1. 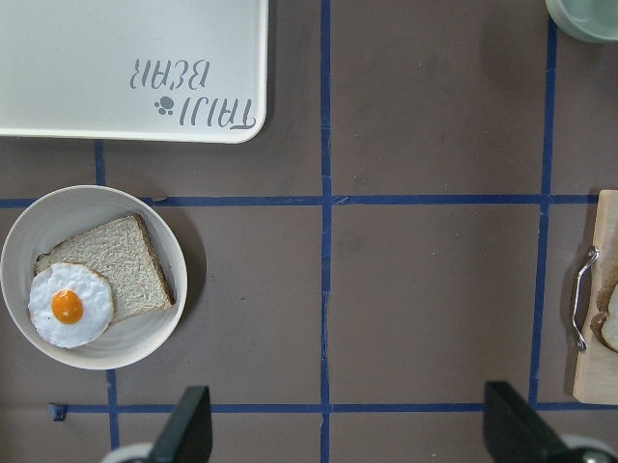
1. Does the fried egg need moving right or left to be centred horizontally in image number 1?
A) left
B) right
B) right
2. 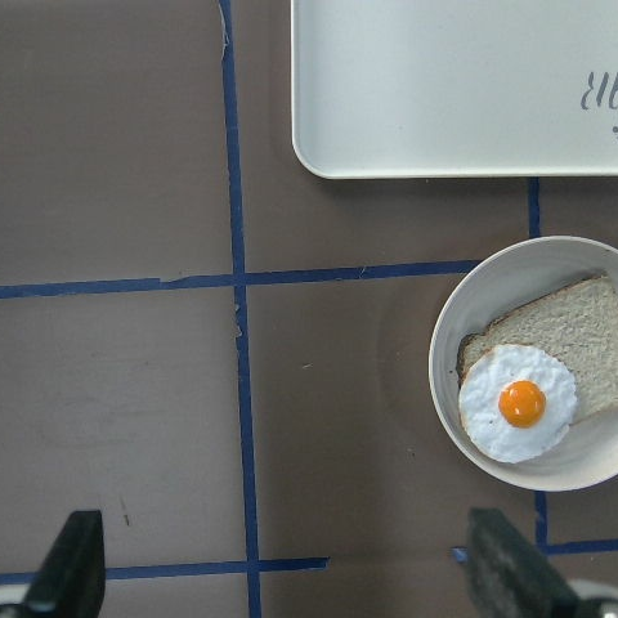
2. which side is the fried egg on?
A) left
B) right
B) right
